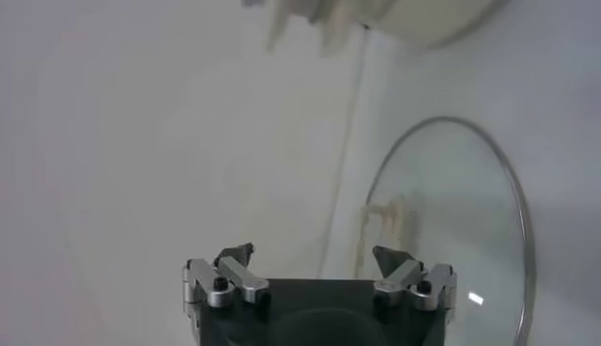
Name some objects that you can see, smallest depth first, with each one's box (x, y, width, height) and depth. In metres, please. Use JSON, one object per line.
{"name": "cream round object", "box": [366, 0, 132, 46], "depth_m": 0.278}
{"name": "glass pot lid", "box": [355, 117, 180, 229], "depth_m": 0.294}

